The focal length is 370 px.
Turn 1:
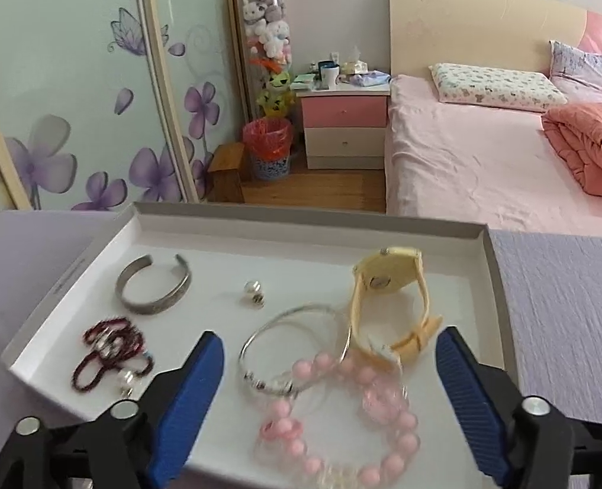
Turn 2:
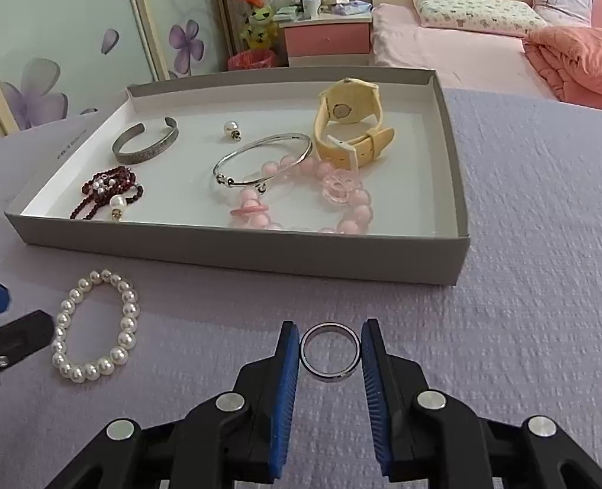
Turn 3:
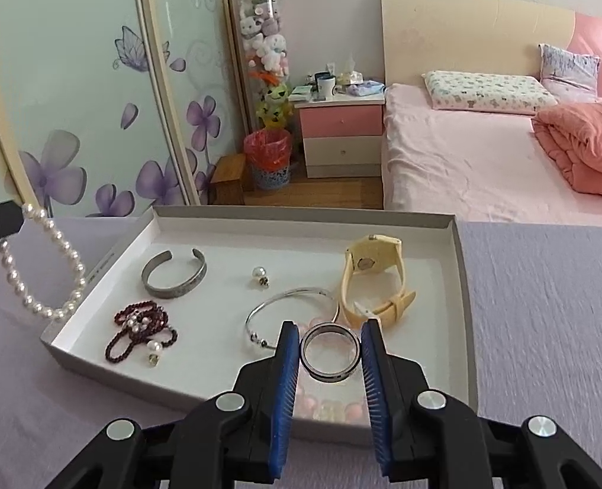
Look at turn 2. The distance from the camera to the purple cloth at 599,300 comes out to 149 mm.
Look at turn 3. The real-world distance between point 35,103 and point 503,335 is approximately 1141 mm.
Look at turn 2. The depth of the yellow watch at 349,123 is 283 mm.
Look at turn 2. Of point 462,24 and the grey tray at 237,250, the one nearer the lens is the grey tray at 237,250.
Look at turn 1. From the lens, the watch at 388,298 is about 251 mm away.
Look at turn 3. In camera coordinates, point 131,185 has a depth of 1257 mm.
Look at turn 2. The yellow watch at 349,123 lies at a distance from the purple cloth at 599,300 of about 224 mm.
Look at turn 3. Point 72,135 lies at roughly 936 mm from the camera.
